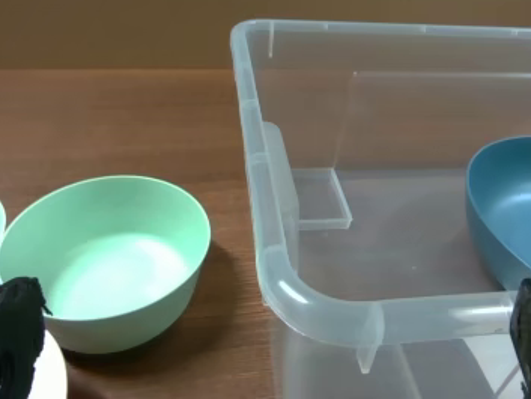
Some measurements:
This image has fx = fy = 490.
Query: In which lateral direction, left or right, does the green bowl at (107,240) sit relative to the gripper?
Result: Pretty sure it's left.
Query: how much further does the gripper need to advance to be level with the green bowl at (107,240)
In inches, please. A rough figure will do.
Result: About 8 in, forward only.
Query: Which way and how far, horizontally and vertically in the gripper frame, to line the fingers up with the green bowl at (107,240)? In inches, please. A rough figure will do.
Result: It's 5 in left and 6 in down in the gripper's frame.
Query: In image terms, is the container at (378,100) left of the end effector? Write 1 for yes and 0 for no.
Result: 0
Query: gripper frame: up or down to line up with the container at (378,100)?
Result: To aim directly at the container at (378,100), the end effector must shift, in its own frame, down.
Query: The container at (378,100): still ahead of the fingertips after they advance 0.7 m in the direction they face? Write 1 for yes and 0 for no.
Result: 0
